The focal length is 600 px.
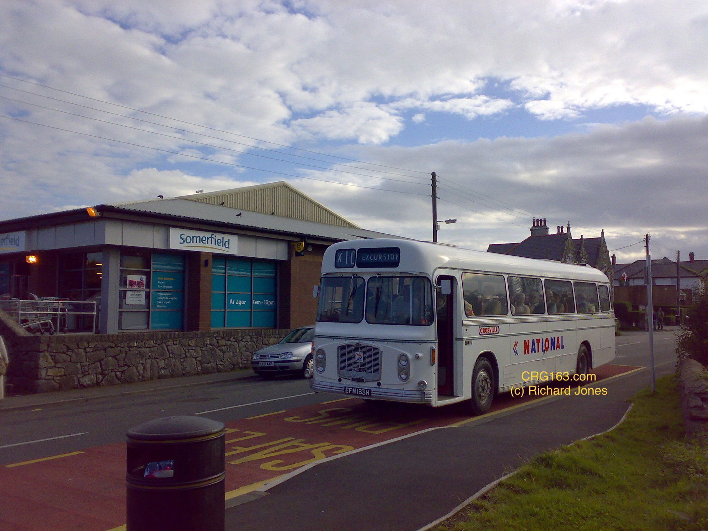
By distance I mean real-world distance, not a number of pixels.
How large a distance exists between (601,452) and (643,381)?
961cm

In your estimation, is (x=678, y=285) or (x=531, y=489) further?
(x=678, y=285)

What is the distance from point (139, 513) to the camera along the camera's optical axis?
12.9ft

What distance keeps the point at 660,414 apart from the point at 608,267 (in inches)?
2846

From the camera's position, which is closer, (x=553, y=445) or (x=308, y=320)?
(x=553, y=445)

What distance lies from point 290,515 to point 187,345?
14.6 metres

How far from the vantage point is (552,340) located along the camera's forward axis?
44.9 feet

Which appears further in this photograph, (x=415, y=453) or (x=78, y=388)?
(x=78, y=388)

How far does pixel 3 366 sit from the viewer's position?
13.9 m

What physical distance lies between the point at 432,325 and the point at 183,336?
11.5m

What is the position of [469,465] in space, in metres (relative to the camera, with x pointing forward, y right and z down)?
(6.83, 1.31, 2.28)

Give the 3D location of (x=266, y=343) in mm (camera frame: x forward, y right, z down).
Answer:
(22047, -3213, 2887)

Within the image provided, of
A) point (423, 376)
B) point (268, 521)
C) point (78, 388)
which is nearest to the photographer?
point (268, 521)

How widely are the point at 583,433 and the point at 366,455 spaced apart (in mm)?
3334

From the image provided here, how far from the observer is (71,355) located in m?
15.8

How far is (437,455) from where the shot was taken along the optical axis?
23.9 feet

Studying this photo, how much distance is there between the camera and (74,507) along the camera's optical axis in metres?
5.85

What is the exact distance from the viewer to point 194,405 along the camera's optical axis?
1269 centimetres

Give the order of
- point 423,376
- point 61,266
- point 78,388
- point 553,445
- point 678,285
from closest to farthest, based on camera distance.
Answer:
point 553,445
point 423,376
point 78,388
point 61,266
point 678,285

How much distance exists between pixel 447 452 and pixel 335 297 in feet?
13.3

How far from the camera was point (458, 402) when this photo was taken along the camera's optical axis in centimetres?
1080

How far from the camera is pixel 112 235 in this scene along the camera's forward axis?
706 inches

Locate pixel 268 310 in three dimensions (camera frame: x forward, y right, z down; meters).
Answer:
(24.28, -3.47, 1.84)
